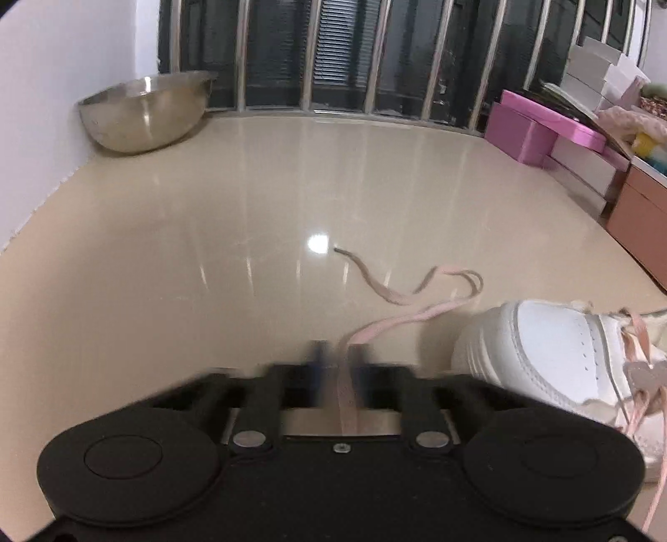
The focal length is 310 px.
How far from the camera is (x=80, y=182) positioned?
11.42 inches

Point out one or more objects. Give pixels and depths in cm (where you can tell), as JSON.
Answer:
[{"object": "steel bowl", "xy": [141, 116], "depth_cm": 30.2}, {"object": "loose lace", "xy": [400, 321]}]

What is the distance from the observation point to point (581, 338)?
0.349 ft

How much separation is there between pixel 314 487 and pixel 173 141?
1.481 feet

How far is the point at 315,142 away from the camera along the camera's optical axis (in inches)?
16.07

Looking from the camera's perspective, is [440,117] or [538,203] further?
[440,117]

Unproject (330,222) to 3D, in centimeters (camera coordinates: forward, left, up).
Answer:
(25.4, 0.3, 3.9)

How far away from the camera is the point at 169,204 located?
0.256 metres

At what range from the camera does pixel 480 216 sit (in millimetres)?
297

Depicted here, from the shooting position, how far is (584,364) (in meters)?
0.098

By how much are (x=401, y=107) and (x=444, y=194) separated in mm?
351

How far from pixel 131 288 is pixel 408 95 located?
0.602m

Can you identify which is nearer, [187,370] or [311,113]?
[187,370]

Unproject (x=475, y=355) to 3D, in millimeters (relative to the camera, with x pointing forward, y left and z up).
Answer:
(125, -63, -38)

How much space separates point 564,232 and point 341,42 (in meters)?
0.490

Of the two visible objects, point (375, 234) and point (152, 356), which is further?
point (375, 234)

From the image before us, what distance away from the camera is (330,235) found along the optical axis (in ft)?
0.786

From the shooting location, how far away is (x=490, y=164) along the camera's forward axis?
1.471 ft
